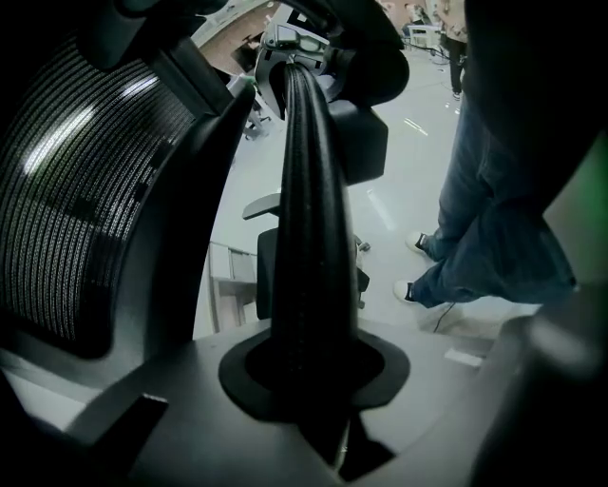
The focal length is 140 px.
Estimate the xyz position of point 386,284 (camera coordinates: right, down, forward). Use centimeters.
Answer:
(55.4, 29.3, 89.8)

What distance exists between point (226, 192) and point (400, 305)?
2.768 meters

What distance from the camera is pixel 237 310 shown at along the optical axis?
99.7 centimetres

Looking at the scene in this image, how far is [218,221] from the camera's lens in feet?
6.651

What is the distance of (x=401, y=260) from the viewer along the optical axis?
2.931 ft

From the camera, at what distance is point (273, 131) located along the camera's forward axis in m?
2.254

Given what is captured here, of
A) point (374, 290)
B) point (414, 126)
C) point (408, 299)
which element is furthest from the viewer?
point (414, 126)

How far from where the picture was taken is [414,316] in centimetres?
75.1

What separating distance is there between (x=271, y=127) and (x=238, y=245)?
241.9cm

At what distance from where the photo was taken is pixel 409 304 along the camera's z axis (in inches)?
30.97

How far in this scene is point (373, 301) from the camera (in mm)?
903

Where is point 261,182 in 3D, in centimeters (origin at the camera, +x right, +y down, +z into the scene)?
(-60.9, -83.3, 184.6)

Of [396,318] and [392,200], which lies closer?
[396,318]

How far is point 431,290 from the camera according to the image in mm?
564

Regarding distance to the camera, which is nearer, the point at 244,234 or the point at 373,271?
the point at 373,271

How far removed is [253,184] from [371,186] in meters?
1.596

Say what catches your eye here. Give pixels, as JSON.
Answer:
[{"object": "curved black bar", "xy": [309, 209]}]

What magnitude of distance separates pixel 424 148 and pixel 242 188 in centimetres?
232.7
